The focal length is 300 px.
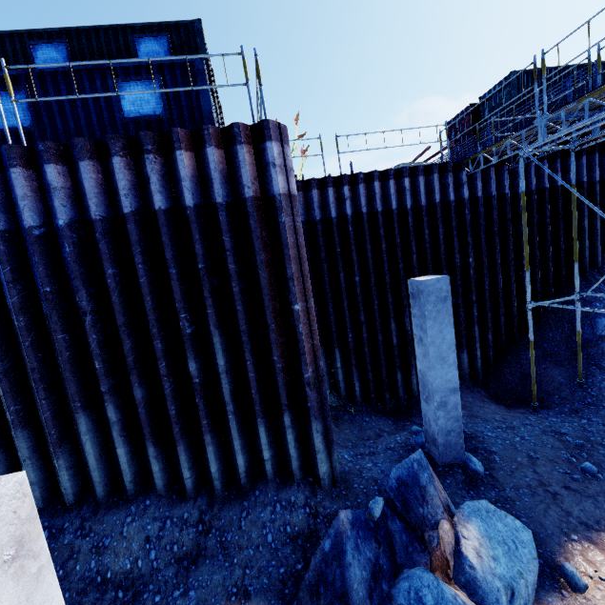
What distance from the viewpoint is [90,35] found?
891 centimetres

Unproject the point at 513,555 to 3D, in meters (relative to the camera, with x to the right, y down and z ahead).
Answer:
(2.92, 3.52, 4.23)

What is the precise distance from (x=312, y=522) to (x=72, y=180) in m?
7.22

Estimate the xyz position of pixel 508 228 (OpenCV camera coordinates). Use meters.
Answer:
(6.98, -2.52, 10.36)

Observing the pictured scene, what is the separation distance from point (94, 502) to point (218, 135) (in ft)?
22.4

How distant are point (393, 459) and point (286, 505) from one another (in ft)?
9.58

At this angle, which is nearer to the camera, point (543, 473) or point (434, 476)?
point (434, 476)

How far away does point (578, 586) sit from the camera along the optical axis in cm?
427

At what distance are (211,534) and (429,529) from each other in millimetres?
3675

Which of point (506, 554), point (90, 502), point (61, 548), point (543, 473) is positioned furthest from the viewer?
point (543, 473)

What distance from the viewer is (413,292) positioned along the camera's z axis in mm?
6649

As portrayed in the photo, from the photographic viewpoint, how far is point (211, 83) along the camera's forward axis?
9.48m

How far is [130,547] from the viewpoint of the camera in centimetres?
503

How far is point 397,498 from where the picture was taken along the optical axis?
4.60 m

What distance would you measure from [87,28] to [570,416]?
17.4 meters

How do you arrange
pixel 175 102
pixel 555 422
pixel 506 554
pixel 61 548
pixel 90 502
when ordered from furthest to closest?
1. pixel 555 422
2. pixel 175 102
3. pixel 90 502
4. pixel 61 548
5. pixel 506 554

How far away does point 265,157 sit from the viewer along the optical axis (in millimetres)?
5277

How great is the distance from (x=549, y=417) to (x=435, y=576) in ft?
22.7

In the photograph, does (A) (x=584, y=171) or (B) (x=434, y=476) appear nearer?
(B) (x=434, y=476)

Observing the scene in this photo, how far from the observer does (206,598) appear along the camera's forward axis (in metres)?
4.67

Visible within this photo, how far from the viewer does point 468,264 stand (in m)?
10.3

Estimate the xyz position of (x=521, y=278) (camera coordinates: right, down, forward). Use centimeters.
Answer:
(767, -83, 1070)

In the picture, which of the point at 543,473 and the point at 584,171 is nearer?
the point at 543,473
